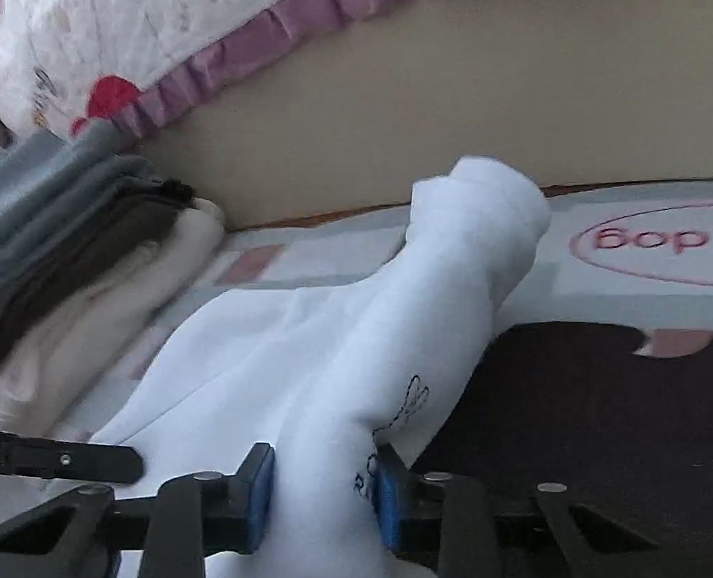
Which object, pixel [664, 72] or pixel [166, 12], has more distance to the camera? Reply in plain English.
Pixel [166, 12] lies farther out.
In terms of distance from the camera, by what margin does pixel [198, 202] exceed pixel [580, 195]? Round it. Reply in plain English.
Around 0.19 meters deeper.
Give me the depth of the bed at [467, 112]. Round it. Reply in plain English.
That's 0.40 meters.
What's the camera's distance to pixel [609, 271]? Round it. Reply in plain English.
0.29 meters, roughly.
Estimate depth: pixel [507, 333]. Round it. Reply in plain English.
I'd say 0.28 meters.
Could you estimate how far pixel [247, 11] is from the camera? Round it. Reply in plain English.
Estimated at 0.41 meters.
